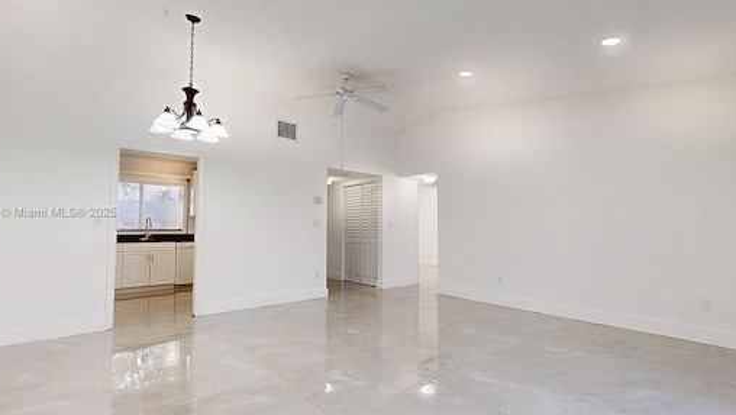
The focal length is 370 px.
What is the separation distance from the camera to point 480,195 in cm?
578

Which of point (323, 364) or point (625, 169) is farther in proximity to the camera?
point (625, 169)

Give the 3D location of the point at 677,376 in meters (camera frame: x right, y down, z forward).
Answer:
(2.55, 1.39, 2.87)

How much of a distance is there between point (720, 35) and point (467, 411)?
3.74 meters

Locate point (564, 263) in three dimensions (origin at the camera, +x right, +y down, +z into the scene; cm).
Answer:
(265, 75, 481)

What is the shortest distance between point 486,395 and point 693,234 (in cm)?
318

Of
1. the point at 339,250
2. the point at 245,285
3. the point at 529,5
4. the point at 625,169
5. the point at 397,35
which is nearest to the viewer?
the point at 529,5

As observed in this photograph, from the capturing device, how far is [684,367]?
3045 millimetres

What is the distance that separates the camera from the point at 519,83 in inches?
179

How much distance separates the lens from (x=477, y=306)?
17.6ft

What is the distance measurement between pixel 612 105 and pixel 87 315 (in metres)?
6.56

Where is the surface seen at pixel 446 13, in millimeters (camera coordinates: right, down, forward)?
(675, -1621, 3114)

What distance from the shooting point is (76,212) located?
13.9ft

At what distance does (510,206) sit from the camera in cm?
540

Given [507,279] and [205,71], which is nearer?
[205,71]

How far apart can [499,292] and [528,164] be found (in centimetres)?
194

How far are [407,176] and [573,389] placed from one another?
4.92 meters

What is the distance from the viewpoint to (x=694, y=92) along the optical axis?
3.87m

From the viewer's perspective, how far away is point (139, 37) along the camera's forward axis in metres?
3.79

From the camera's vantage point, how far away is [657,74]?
3860 millimetres

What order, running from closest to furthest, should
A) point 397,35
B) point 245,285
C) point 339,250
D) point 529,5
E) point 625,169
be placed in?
1. point 529,5
2. point 397,35
3. point 625,169
4. point 245,285
5. point 339,250

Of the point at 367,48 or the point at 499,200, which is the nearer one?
the point at 367,48

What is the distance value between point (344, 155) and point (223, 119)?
197 centimetres
